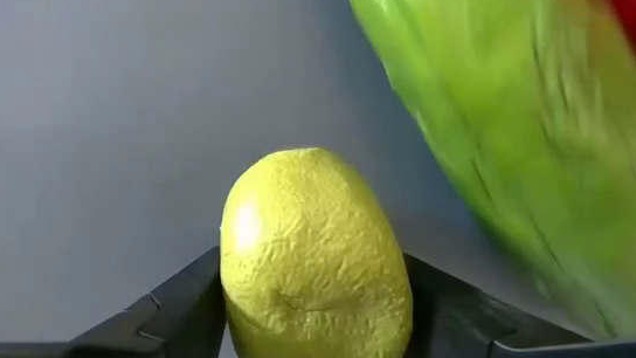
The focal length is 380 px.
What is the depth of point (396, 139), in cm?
12.2
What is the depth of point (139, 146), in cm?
11.2
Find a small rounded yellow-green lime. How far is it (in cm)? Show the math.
Position in the image: (311, 268)
Edge pixels: (223, 285), (403, 257)
Span in pixels = sqrt((403 - 223)**2 + (285 - 257)**2) = 182 px
Actual span ~ 3.8 cm
Depth = focal length * actual span / span in pixels = 380 * 3.8 / 182 = 7.9 cm
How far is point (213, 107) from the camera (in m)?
0.113
